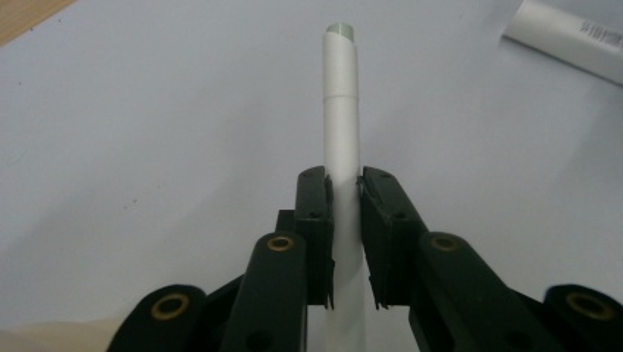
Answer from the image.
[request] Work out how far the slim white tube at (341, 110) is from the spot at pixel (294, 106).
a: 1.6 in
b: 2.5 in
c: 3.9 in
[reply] c: 3.9 in
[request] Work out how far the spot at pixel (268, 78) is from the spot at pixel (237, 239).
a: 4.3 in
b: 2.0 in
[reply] a: 4.3 in
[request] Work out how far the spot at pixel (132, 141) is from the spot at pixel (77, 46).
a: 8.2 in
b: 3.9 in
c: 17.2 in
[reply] b: 3.9 in
